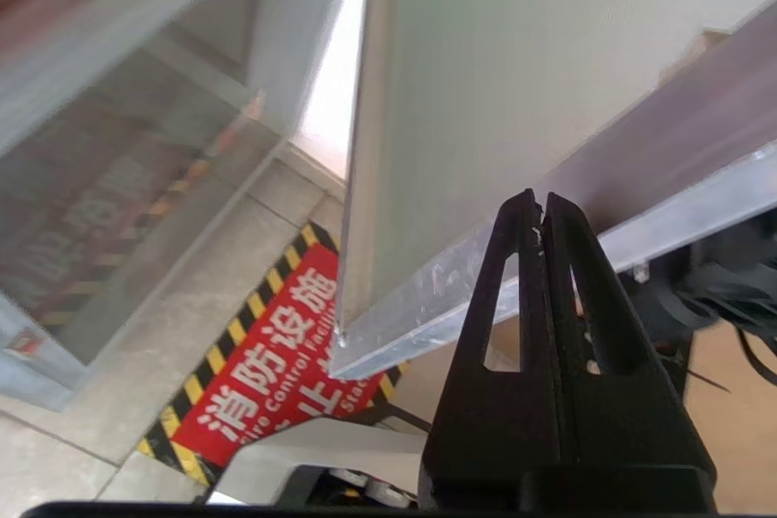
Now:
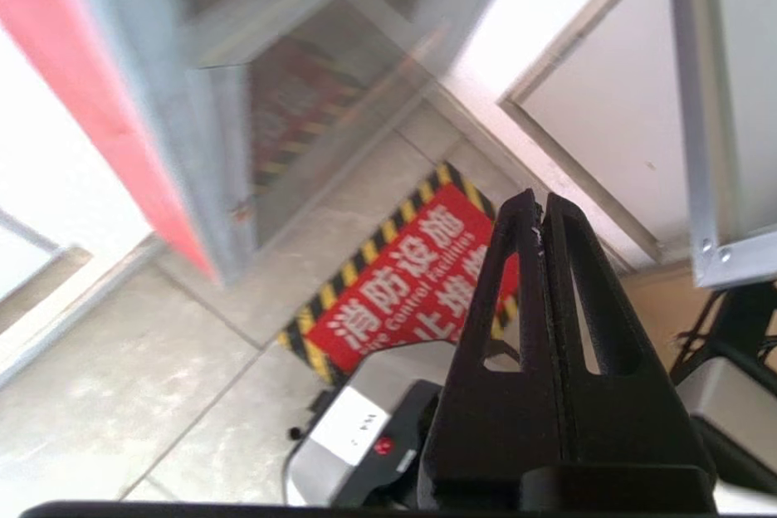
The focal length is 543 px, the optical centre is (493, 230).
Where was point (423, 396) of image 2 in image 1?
[306, 482]
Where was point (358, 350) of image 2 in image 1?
[236, 441]
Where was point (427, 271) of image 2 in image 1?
[305, 340]
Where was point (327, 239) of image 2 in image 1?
[186, 327]
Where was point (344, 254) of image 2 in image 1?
[209, 339]
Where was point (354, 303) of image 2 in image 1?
[225, 391]
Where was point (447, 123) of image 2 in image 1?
[305, 181]
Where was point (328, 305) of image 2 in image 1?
[195, 399]
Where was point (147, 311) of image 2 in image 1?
out of view
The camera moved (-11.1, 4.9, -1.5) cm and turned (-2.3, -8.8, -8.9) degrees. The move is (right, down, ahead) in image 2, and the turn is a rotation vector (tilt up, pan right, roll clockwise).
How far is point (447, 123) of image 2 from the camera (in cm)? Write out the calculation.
Same point in image 1: (305, 181)
Lens distortion: small
Corrected for the turn = (305, 181) rotated by (2.3, 8.8, 8.9) degrees = (404, 140)
Parallax in x = 404 - 447 = -43 px
Pixels from centre = 404 - 493 = -89 px
Depth = (focal length · move right - pixels from centre · move ahead) / parallax = (543 · (-11.1) - (-89) · (-1.5)) / (-43) = (-6027.3 - 133.5) / (-43) = -6160.8 / (-43) = 143.3 cm
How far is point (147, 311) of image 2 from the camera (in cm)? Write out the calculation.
Same point in image 1: out of view, so can't triangulate
Depth by eye ≈ 108.7 cm
